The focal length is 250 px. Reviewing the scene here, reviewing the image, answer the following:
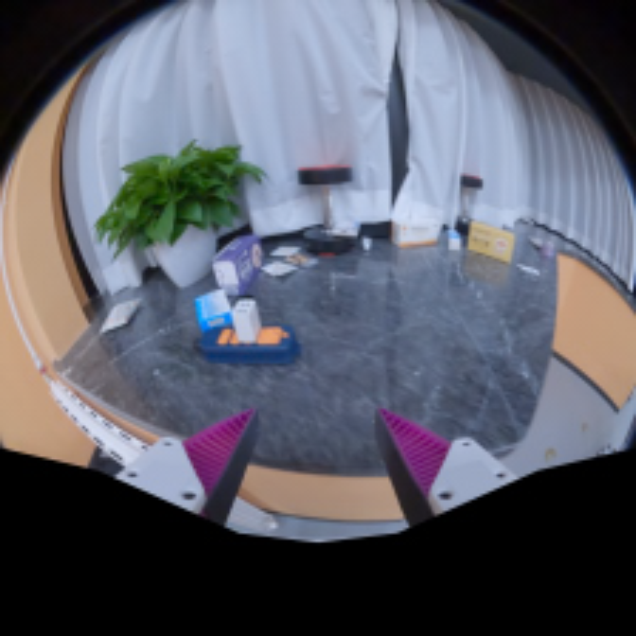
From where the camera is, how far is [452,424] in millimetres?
268

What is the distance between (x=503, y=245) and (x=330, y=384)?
769 millimetres

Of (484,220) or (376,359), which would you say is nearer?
(376,359)

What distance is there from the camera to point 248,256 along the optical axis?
598 mm

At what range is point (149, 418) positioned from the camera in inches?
11.74

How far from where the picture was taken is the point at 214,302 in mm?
509

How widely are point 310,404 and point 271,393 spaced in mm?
62

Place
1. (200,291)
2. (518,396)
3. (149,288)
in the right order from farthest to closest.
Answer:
(149,288) → (200,291) → (518,396)

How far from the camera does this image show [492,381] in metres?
0.310

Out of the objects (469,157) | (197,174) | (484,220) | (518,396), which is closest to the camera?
(518,396)

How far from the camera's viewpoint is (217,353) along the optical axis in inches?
15.20

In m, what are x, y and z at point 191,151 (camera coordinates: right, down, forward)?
(-0.281, -0.367, 0.403)

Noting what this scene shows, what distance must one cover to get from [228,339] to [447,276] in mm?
546

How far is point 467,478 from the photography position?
0.217 feet

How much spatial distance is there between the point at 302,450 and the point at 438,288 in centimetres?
47.1

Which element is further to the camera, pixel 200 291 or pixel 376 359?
pixel 200 291

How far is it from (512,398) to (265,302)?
0.521m

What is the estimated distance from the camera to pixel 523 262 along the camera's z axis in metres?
0.669

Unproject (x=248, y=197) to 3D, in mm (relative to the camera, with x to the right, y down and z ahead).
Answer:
(-218, -375, 693)

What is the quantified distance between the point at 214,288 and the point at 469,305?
63.5 cm

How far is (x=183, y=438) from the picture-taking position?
0.277m

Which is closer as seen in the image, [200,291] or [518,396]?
[518,396]

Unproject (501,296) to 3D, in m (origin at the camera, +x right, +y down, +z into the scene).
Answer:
(0.461, -0.051, 0.499)
